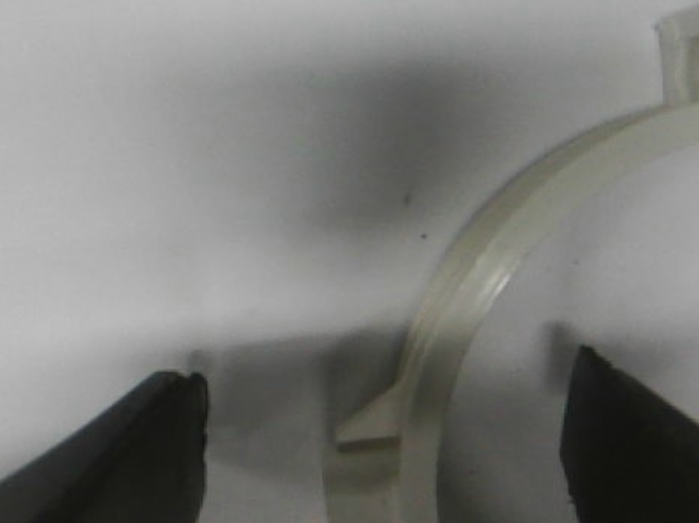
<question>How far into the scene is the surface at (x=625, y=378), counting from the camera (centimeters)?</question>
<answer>10.9 centimeters</answer>
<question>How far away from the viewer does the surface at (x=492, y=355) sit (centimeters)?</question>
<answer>13.3 centimeters</answer>
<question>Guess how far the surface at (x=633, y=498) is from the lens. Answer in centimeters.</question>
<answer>9.8 centimeters</answer>
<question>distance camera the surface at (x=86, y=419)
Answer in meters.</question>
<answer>0.132 meters</answer>
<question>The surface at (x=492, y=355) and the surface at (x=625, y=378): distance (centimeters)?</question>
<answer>2.9 centimeters</answer>
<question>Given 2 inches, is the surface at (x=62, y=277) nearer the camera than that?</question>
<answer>Nope</answer>
